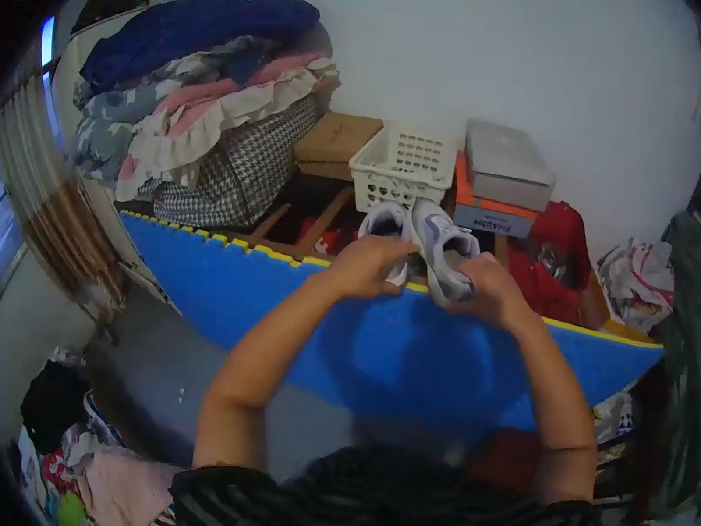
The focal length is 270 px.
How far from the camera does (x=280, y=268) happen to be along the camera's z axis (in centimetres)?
57.4

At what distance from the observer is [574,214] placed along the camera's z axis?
695 mm

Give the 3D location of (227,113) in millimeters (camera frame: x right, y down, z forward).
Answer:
(-310, -368, 543)

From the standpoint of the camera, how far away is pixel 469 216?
0.69 meters

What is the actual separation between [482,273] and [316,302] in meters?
0.21

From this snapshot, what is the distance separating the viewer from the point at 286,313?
1.000 ft

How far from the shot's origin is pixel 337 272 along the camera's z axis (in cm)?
32.2

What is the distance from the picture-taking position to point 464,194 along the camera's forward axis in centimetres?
66.3

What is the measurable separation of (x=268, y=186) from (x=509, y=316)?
665mm

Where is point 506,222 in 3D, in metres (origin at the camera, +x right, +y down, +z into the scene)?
(0.430, -0.118, 0.659)

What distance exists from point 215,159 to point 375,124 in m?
0.54

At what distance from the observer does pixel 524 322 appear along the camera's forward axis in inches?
10.45

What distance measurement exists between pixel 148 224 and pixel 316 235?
2.127 feet

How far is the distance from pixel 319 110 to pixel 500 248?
0.78 metres

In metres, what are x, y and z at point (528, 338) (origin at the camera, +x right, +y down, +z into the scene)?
(0.207, 0.087, 0.257)

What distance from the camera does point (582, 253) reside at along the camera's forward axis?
68.0 centimetres

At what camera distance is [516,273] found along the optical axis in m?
0.81
